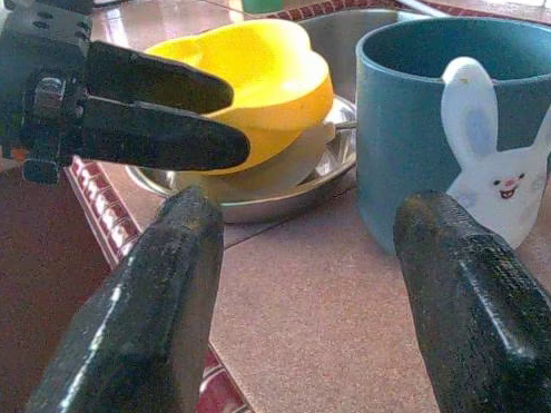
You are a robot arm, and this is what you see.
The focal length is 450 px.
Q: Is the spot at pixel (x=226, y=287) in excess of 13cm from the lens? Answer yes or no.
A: Yes.
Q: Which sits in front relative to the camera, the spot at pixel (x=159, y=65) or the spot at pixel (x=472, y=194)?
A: spot at pixel (x=472, y=194)
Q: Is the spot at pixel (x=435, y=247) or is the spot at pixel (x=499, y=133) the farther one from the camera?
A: spot at pixel (x=499, y=133)
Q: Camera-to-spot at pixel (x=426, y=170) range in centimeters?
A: 15.9
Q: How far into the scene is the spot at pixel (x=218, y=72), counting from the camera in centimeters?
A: 28.0
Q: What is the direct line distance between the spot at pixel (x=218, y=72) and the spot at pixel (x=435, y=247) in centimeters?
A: 23.0
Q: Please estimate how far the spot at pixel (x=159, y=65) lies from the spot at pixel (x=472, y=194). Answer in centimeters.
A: 16.9
